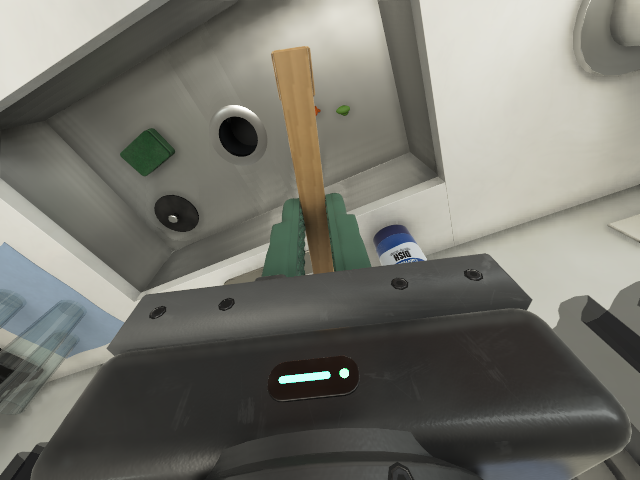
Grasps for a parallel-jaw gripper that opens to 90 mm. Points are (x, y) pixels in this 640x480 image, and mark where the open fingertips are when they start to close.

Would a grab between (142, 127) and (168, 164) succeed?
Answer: Yes

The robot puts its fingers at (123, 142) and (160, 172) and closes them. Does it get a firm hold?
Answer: Yes

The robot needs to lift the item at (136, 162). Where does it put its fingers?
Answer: [[132, 134], [166, 167]]

